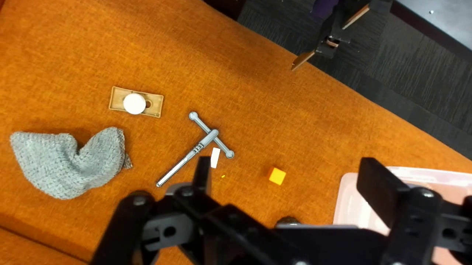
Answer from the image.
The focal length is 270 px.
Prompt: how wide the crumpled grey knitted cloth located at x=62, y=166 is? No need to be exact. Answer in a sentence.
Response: Edge to edge, the crumpled grey knitted cloth located at x=62, y=166 spans 11 centimetres.

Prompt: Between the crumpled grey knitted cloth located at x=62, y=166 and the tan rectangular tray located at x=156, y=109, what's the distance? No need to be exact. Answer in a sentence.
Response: The direct distance between the crumpled grey knitted cloth located at x=62, y=166 and the tan rectangular tray located at x=156, y=109 works out to 18 centimetres.

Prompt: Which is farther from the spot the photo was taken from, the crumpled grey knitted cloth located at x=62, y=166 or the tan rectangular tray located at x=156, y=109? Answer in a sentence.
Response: From the camera's viewpoint, the farther of the crumpled grey knitted cloth located at x=62, y=166 and the tan rectangular tray located at x=156, y=109 is the tan rectangular tray.

